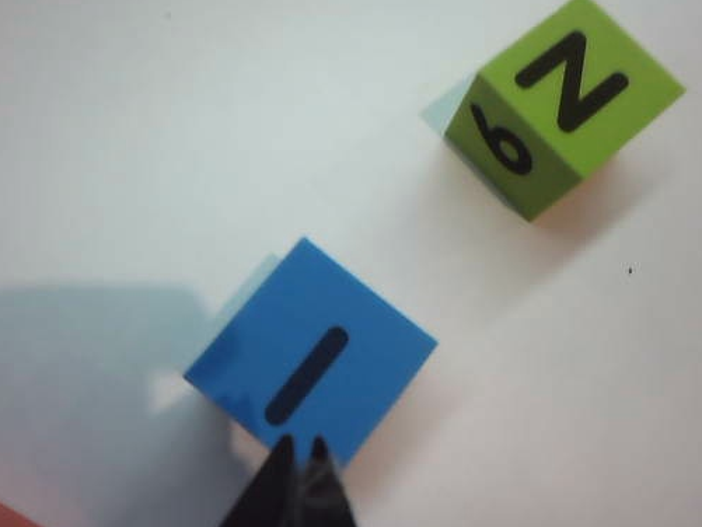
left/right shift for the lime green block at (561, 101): 0.07 m to the right
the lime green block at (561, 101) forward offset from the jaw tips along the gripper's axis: 0.13 m
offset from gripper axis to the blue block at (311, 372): 0.01 m to the left; 0.04 m down
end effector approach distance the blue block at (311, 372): 0.06 m
